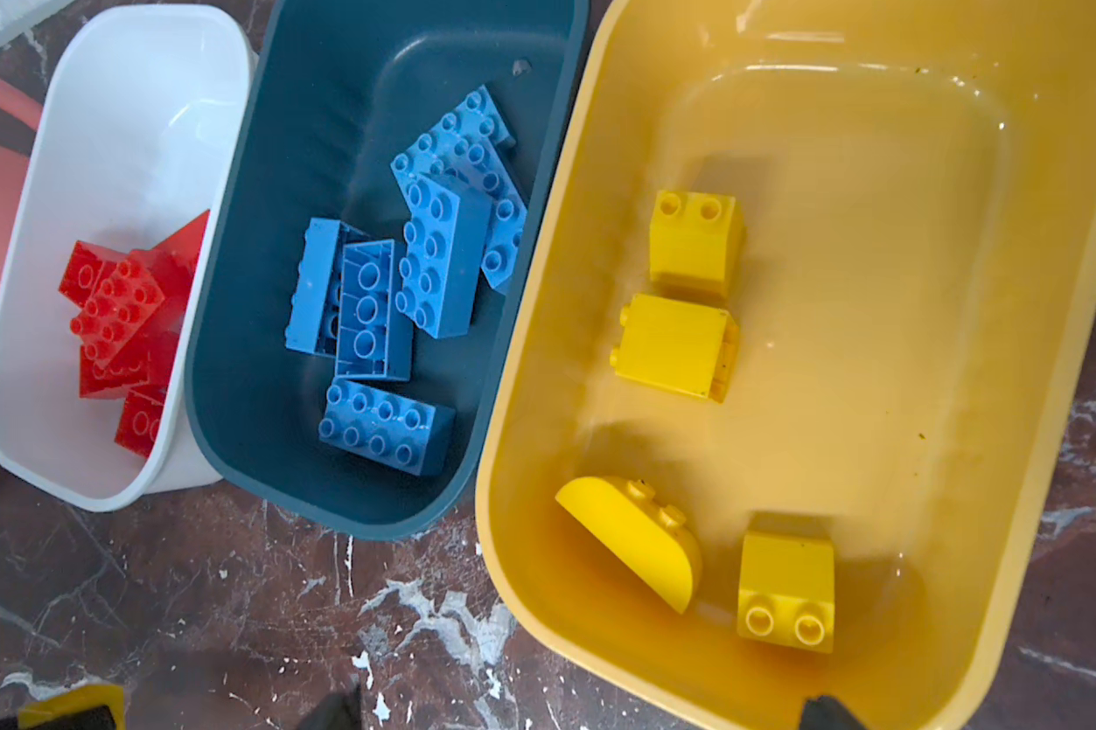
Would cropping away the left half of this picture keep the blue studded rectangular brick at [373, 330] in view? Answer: no
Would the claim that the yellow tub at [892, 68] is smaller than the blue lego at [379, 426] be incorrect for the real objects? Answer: yes
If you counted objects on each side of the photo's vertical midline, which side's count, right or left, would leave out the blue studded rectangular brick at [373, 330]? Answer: right
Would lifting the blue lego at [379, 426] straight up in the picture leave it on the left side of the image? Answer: yes
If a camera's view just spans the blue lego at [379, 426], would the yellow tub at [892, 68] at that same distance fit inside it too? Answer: no
